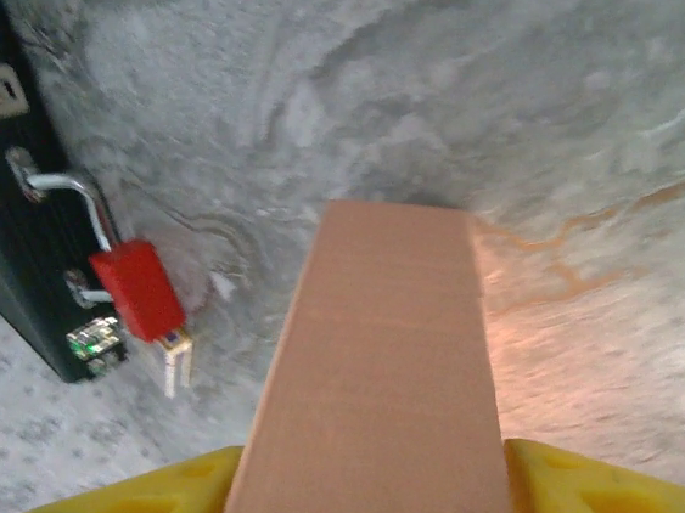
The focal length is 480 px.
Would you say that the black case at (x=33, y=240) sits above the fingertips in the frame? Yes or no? Yes.
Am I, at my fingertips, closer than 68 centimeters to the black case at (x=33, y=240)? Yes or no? Yes.
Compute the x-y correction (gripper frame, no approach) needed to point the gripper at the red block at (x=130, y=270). 15.1 centimeters left, then 4.4 centimeters down.
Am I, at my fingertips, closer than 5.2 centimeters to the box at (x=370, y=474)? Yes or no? Yes.
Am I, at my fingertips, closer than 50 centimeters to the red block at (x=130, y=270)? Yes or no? Yes.
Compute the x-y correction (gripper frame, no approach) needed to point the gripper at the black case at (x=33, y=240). 23.0 centimeters left, then 3.5 centimeters down.
